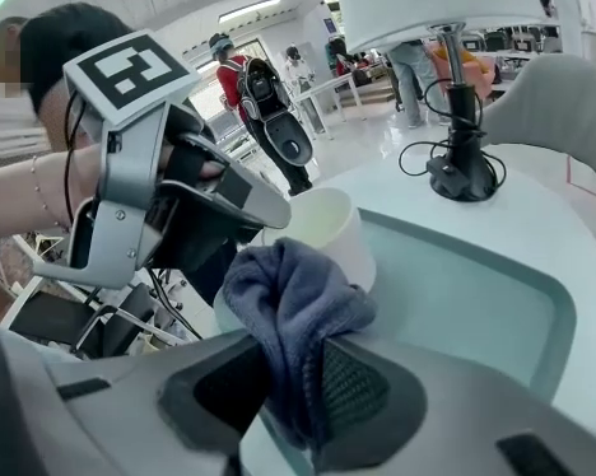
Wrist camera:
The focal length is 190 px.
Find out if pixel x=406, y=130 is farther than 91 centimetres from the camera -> Yes
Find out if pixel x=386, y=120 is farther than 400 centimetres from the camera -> No
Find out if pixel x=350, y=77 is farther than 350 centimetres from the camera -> No
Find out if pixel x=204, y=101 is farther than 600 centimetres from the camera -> No
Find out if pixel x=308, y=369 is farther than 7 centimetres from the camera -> Yes
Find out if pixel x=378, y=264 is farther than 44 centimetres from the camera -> No
